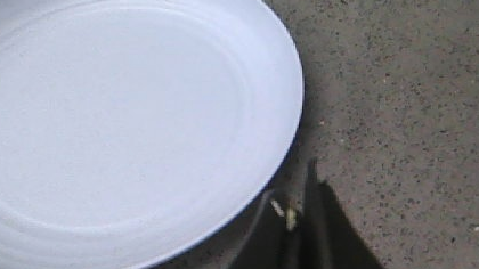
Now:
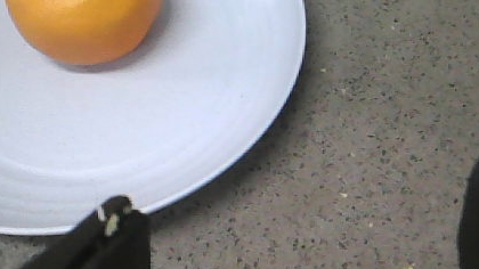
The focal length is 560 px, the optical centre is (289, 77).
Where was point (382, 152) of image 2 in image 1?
[381, 196]
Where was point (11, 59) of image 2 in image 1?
[34, 127]
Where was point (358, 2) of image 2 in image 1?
[352, 59]
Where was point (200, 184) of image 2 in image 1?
[210, 231]
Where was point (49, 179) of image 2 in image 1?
[70, 236]
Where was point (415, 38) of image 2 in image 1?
[406, 89]
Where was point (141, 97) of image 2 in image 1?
[154, 156]
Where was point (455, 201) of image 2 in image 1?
[452, 240]
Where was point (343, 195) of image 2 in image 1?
hidden
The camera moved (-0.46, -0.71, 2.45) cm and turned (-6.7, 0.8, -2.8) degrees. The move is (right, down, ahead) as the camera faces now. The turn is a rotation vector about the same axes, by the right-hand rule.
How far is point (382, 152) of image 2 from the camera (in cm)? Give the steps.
Match in image 1: (381, 196)
Lens distortion: small
Corrected for the turn = (381, 196) rotated by (6.7, -0.8, 2.8) degrees = (367, 133)
Disparity in y = 133 − 152 = -19 px
Pixels from centre = 133 − 77 = 56 px
Depth = (focal length × move down − pixels from centre × move ahead) ÷ disparity = (560 × (-0.71) − 56 × 2.45) ÷ (-19) = (-397.6 − 137.2) ÷ (-19) = -534.8 ÷ (-19) = 28.1 cm
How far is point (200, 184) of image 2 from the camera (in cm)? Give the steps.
Match in image 1: (210, 231)
Lens distortion: small
Corrected for the turn = (210, 231) rotated by (6.7, -0.8, 2.8) degrees = (198, 159)
Disparity in y = 159 − 184 = -25 px
Pixels from centre = 159 − 77 = 82 px
Depth = (focal length × move down − pixels from centre × move ahead) ÷ disparity = (560 × (-0.71) − 82 × 2.45) ÷ (-25) = (-397.6 − 200.9) ÷ (-25) = -598.5 ÷ (-25) = 23.9 cm
